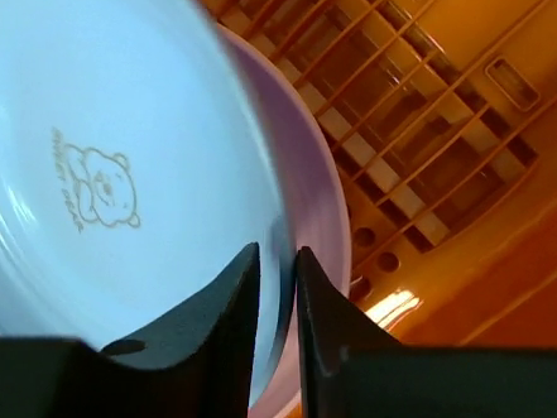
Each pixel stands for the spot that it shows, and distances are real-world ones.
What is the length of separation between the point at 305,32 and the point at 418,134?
2.60 inches

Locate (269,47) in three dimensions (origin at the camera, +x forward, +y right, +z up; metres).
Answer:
(0.214, -0.004, 0.071)

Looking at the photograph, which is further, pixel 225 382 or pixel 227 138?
pixel 227 138

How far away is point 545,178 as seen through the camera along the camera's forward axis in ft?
0.657

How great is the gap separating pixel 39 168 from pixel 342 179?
0.406 feet

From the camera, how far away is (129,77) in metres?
0.151

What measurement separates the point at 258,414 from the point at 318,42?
157 millimetres

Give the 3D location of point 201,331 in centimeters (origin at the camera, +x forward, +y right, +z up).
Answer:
(8.4, -1.3, -2.0)

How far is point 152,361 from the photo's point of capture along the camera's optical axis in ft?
0.219

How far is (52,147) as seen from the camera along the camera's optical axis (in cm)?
18.3

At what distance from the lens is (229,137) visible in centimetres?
13.9

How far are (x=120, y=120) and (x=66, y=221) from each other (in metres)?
0.058

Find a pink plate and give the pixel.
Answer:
[321, 205]

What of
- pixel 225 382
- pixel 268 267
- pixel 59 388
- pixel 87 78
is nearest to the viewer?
pixel 59 388

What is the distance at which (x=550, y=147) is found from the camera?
0.197 m

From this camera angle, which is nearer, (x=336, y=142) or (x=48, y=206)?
(x=48, y=206)

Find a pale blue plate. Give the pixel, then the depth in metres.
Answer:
[70,139], 0.177 metres

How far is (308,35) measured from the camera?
0.692ft

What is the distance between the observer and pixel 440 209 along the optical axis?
214 mm
